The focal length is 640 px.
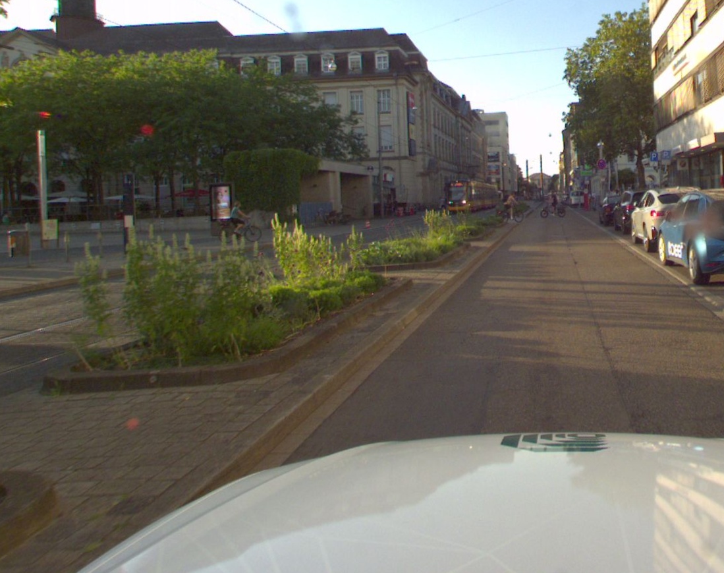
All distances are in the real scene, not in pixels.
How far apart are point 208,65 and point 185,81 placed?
931 centimetres

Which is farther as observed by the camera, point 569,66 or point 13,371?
point 569,66

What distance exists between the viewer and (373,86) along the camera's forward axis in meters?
79.8

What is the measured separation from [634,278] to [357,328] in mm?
5671

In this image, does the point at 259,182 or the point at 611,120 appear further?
the point at 611,120

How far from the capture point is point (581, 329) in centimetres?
708

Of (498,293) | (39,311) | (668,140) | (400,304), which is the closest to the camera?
(400,304)

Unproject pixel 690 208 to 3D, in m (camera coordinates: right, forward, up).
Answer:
(5.57, 9.87, 1.22)

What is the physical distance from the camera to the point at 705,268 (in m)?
9.10

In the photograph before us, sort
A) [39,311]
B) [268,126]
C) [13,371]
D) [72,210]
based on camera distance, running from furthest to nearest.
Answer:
[72,210] > [268,126] > [39,311] > [13,371]

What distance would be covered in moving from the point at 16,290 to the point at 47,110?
116 ft

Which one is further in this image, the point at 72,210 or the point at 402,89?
the point at 72,210

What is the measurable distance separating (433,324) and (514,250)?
34.6 feet

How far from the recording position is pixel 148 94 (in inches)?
1821

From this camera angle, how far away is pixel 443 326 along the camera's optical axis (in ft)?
25.3

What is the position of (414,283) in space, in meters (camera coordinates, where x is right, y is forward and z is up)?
(0.95, 10.98, 0.03)

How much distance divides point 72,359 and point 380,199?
5397 centimetres

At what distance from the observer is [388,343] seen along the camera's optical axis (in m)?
7.00

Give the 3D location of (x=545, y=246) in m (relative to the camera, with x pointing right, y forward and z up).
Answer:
(5.45, 18.39, 1.07)

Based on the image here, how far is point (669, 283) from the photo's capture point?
990cm

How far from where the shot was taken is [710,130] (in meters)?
23.2

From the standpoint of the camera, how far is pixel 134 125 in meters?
56.0

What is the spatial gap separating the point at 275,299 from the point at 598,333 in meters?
3.63
